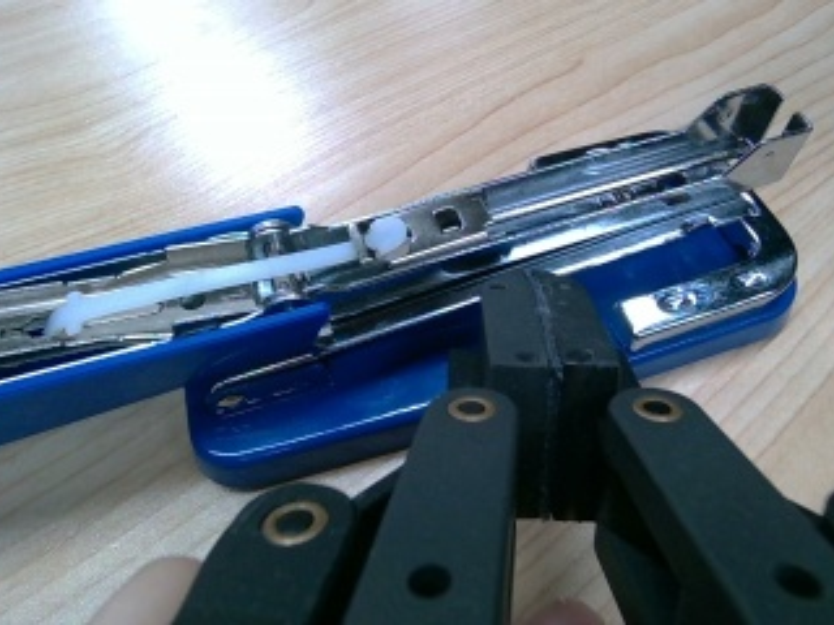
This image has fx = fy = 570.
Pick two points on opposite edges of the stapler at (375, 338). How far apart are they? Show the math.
Actual size ≈ 4.4 cm
Edge pixels: (347, 222), (401, 447)
Size in the image = √((401 - 347)² + (447 - 222)²) = 231 px
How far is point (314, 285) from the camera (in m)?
0.095
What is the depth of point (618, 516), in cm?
6.9
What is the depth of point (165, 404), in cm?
11.5
